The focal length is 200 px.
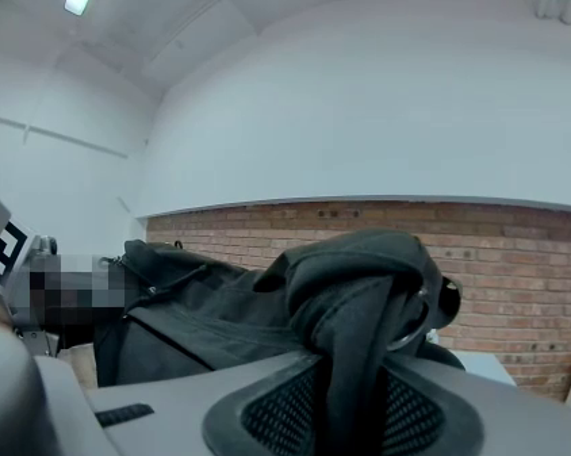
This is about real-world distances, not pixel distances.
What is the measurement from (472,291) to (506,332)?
25.4 centimetres

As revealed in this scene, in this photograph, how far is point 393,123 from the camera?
77.5cm

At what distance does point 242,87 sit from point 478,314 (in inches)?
78.01

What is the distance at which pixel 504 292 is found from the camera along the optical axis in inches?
19.57

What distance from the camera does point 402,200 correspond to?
814 millimetres

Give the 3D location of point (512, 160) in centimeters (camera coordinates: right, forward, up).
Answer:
(83.0, 46.7, 30.6)

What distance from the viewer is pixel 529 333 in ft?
1.262

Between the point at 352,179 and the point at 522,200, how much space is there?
710 mm

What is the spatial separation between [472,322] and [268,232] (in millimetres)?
1158

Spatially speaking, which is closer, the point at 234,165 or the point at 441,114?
the point at 441,114

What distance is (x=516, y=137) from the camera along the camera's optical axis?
45.8cm

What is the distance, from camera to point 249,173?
48.04 inches

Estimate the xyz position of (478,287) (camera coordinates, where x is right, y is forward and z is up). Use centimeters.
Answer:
(77.6, 57.0, -23.3)

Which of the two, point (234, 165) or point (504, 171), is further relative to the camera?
point (234, 165)

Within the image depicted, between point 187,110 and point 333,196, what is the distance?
1.821 meters

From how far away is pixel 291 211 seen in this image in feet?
3.806

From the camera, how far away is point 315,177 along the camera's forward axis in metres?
0.960

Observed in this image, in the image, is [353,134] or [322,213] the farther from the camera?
[322,213]

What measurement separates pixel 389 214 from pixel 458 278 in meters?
0.421

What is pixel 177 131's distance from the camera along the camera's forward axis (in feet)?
6.231

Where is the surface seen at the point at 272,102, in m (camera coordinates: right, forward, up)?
(-0.110, 1.209, 0.768)
